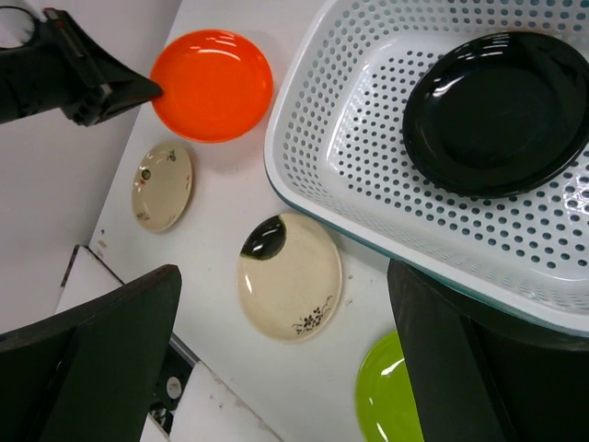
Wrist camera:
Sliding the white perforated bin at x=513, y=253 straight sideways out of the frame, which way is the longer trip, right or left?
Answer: Left
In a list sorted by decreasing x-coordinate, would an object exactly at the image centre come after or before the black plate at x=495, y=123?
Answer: After
